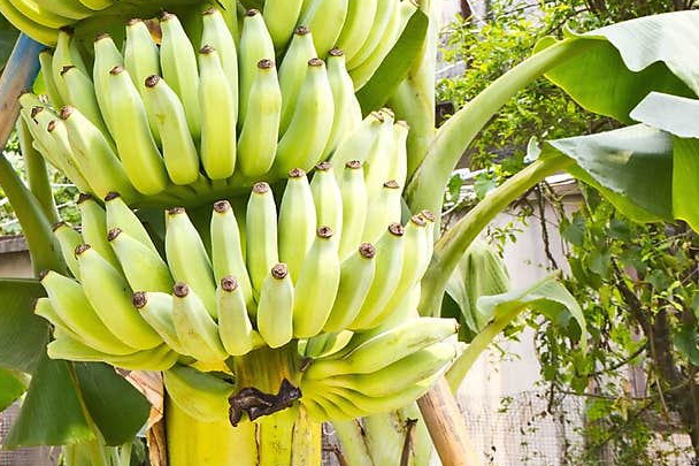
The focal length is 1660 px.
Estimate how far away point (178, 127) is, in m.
1.423
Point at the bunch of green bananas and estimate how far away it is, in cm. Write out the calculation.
Position in the image: (260, 290)
Opposite edges: (45, 293), (420, 287)
Size in the image = sqrt((420 - 45)**2 + (293 - 287)**2) = 375 px
Actual size ~ 32.1 cm
Distance from the camera = focal length * actual size / size in the image = 1660 * 32.1 / 375 = 142.1 cm
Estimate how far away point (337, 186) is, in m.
1.437
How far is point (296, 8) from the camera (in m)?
1.525
